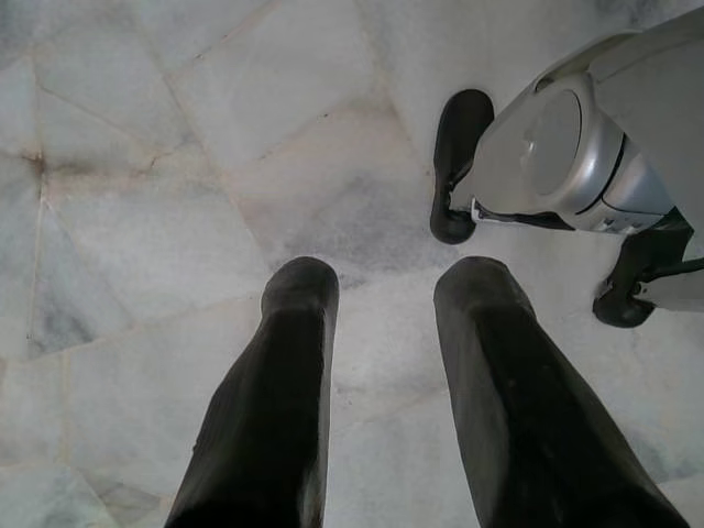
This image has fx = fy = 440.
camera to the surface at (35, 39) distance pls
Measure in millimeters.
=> Close to 536 mm.
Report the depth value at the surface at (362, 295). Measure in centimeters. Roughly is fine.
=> The surface at (362, 295) sits about 59 cm away.
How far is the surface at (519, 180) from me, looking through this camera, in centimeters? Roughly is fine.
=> Its depth is about 26 cm.
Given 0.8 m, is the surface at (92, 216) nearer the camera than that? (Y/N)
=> Y
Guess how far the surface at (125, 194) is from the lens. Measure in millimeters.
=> Looks like 579 mm.
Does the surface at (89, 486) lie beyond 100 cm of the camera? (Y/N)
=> N
